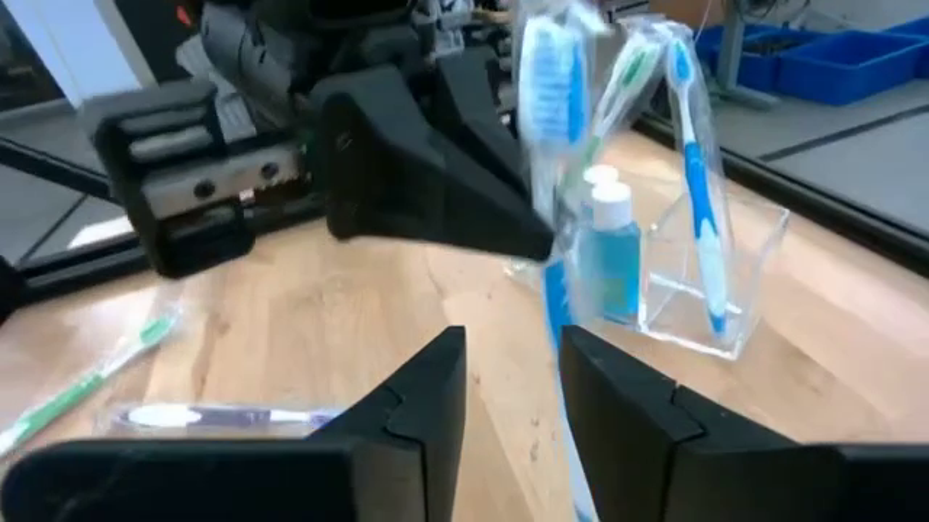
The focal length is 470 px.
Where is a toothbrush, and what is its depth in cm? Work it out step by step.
Location: (711, 258)
Edges: (675, 40), (722, 334)
Size in pixels = √((722 − 675)² + (334 − 40)²) = 298 px
True size ≈ 18.3 cm
Depth = focal length × true size / size in pixels = 470 × 18.3 / 298 = 28.9 cm
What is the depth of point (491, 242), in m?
0.141
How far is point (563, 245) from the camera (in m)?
0.135
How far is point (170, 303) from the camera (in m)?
0.443
